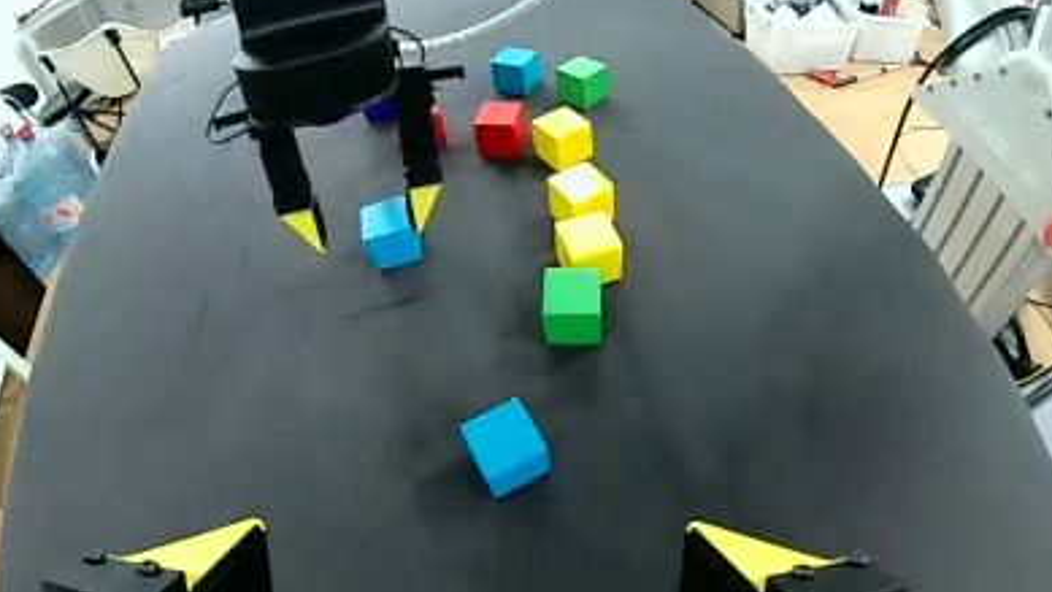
What's the actual width across the blue cube seen at (504, 439)? No need to be exact.
around 3 cm
Please give distance of the yellow cube seen at (588, 241) from the blue cube seen at (504, 439). No need to be exact.
around 12 cm
